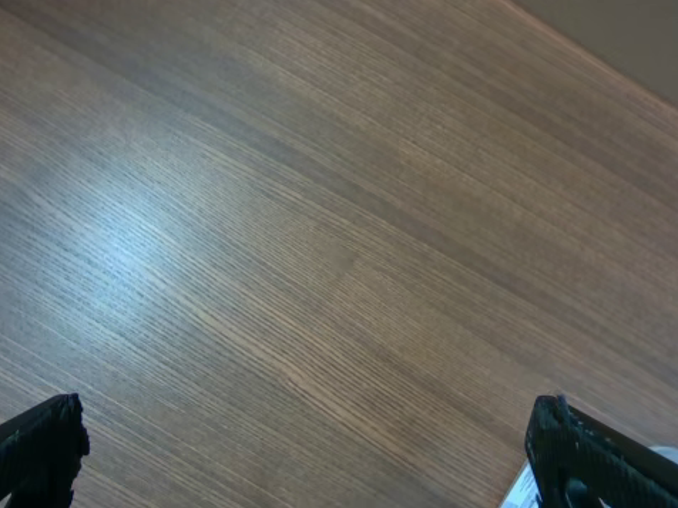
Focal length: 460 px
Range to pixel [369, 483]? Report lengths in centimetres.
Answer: Roughly 28.0 centimetres from the viewpoint.
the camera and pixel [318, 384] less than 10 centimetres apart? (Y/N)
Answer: N
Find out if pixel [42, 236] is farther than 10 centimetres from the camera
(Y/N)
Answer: Y
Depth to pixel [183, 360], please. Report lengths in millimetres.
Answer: About 277 millimetres.
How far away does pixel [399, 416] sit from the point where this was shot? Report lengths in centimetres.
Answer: Maybe 29.6 centimetres.
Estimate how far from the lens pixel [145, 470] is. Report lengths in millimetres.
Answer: I'd say 255 millimetres.
